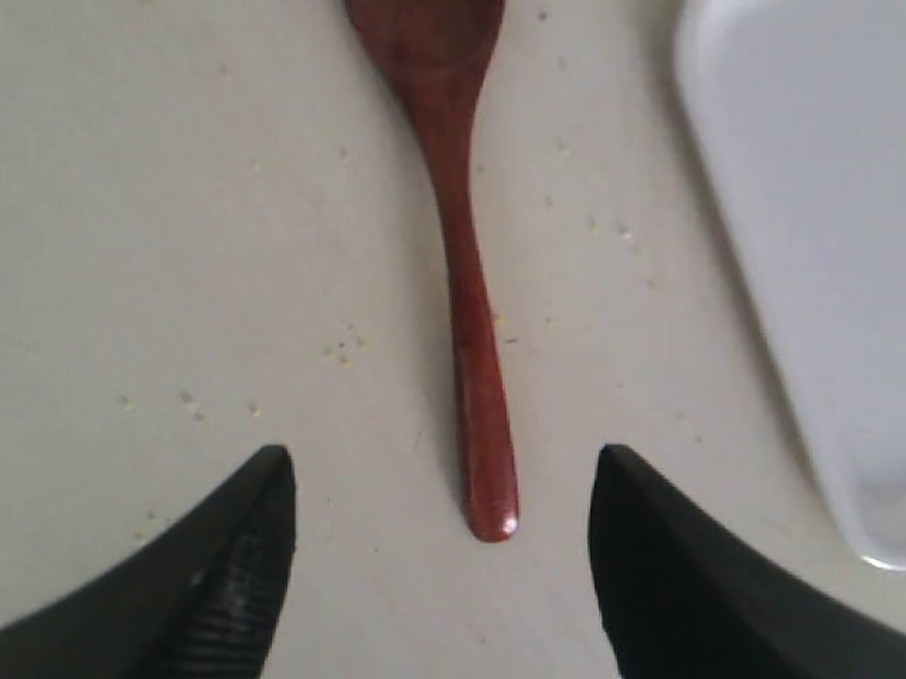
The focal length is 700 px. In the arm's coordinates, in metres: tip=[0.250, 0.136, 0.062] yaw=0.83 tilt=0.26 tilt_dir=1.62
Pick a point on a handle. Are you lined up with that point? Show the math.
Handle: pixel (486, 442)
Going straight down, the gripper lands at: (394, 381)
Error right in the picture ≈ 0.024 m
Error up in the picture ≈ -0.016 m
Picture right, in the arm's axes = (cos(yaw), sin(yaw)) = (cos(0.83), sin(0.83)) = (0.675, 0.738)
Picture up, in the arm's axes = (-sin(yaw), cos(yaw)) = (-0.738, 0.675)
Move = error right * picture right + error up * picture up = 0.024 * (0.675, 0.738) + (-0.016) * (-0.738, 0.675) = (0.028, 0.007) m
Goal = tip + move = (0.250, 0.136) + (0.028, 0.007) = (0.278, 0.143) m
Distance to move = sqrt(0.028^2 + 0.007^2) = 0.029 m
Lined up (within 0.02 m)? 0.029 >= 0.02, so no
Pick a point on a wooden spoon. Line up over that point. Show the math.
Wooden spoon: pixel (429, 45)
Going straight down, the gripper lands at: (394, 381)
Error right in the picture ≈ 0.006 m
Error up in the picture ≈ 0.085 m
Picture right, in the arm's axes = (cos(yaw), sin(yaw)) = (cos(0.83), sin(0.83)) = (0.675, 0.738)
Picture up, in the arm's axes = (-sin(yaw), cos(yaw)) = (-0.738, 0.675)
Move = error right * picture right + error up * picture up = 0.006 * (0.675, 0.738) + 0.085 * (-0.738, 0.675) = (-0.059, 0.062) m
Goal = tip + move = (0.250, 0.136) + (-0.059, 0.062) = (0.191, 0.198) m
Distance to move = sqrt((-0.059)^2 + 0.062^2) = 0.086 m
Lined up before the move (within 0.02 m)? 0.086 >= 0.02, so no
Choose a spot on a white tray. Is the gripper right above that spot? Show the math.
White tray: pixel (794, 84)
Going straight down, the gripper lands at: (394, 381)
Error right in the picture ≈ 0.113 m
Error up in the picture ≈ 0.083 m
Picture right, in the arm's axes = (cos(yaw), sin(yaw)) = (cos(0.83), sin(0.83)) = (0.675, 0.738)
Picture up, in the arm's axes = (-sin(yaw), cos(yaw)) = (-0.738, 0.675)
Move = error right * picture right + error up * picture up = 0.113 * (0.675, 0.738) + 0.083 * (-0.738, 0.675) = (0.015, 0.139) m
Goal = tip + move = (0.250, 0.136) + (0.015, 0.139) = (0.265, 0.275) m
Distance to move = sqrt(0.015^2 + 0.139^2) = 0.140 m
Lined up (within 0.02 m)? 0.140 >= 0.02, so no
